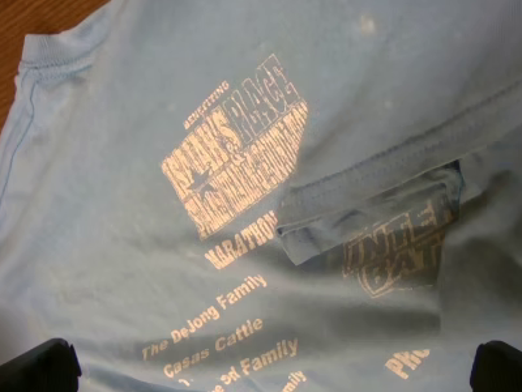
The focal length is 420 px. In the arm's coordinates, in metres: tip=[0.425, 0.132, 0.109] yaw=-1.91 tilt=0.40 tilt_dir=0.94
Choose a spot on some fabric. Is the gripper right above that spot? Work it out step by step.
Fabric: at (339, 175)
Where the gripper would land: (369, 211)
Offset right in the picture ≈ -0.015 m
Offset up in the picture ≈ 0.015 m
Picture right, in the arm's axes = (cos(yaw), sin(yaw)) = (cos(-1.91), sin(-1.91)) = (-0.333, -0.943)
Picture up, in the arm's axes = (-sin(yaw), cos(yaw)) = (0.943, -0.333)
Move = offset right * picture right + offset up * picture up = -0.015 * (-0.333, -0.943) + 0.015 * (0.943, -0.333) = (0.019, 0.009) m
Target = tip + move = (0.425, 0.132) + (0.019, 0.009) = (0.444, 0.141) m
Distance to move = sqrt(0.019^2 + 0.009^2) = 0.021 m
Lined up (within 0.02 m)? 0.021 >= 0.02, so no
